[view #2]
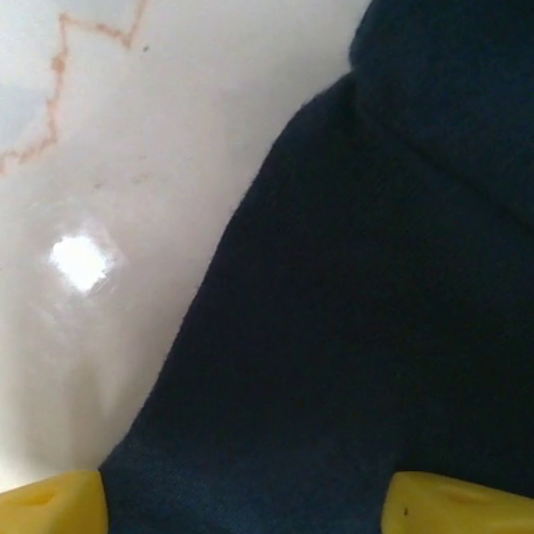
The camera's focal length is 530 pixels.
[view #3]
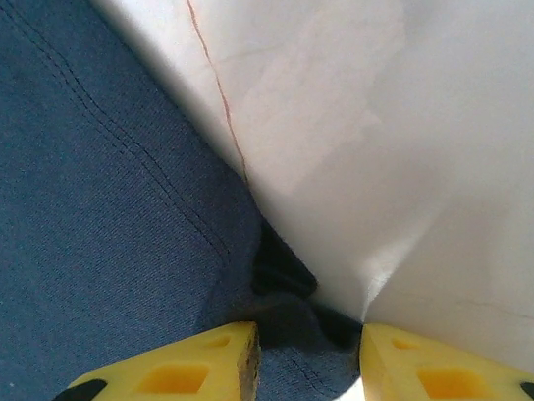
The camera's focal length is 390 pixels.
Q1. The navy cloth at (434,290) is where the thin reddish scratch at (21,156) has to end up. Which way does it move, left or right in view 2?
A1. Right

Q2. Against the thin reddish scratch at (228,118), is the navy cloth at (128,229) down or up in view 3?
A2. Down

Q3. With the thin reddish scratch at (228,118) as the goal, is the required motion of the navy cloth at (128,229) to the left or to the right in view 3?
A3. Right

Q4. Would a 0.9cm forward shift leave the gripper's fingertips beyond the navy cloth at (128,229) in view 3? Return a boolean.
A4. False

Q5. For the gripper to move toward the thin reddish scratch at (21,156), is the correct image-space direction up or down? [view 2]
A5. Up

